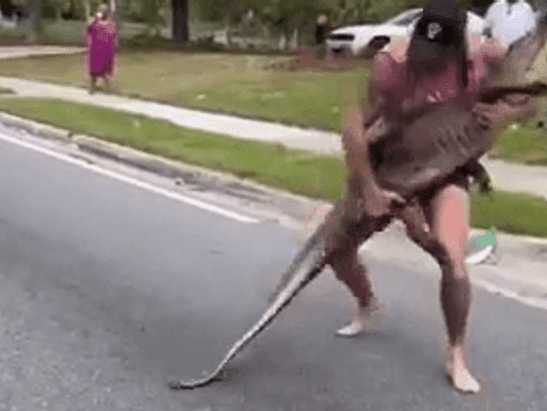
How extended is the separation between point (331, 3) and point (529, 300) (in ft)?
92.2

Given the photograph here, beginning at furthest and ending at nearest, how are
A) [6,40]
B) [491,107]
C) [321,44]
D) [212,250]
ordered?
[6,40] > [321,44] > [212,250] > [491,107]

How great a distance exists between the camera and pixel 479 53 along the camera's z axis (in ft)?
14.0

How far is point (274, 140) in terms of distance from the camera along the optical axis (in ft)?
43.1

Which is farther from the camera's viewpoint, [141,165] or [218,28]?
[218,28]

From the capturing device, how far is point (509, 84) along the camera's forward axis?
4.18 m

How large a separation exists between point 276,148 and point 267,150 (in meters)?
0.25

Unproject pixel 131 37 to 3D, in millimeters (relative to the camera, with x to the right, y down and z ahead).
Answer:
(-5658, -6671, 38685)

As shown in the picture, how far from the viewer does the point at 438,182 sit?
4.38 meters

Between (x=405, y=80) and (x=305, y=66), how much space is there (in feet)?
65.2

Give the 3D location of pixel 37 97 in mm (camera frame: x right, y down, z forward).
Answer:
(-4544, -2077, 18776)

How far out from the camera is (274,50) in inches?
1339

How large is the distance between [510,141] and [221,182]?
444cm

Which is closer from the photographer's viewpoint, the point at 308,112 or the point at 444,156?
the point at 444,156

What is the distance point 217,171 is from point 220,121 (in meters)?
5.04

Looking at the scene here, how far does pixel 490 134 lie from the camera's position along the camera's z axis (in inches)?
168

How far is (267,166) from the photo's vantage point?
1072cm

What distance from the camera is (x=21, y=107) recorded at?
54.2ft

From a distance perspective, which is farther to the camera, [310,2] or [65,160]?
[310,2]

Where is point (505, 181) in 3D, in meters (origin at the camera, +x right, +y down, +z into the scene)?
(2.46, -0.26, 10.21)

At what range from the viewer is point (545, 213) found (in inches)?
327

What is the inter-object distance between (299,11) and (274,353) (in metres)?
31.0

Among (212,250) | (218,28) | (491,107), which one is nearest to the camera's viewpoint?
(491,107)
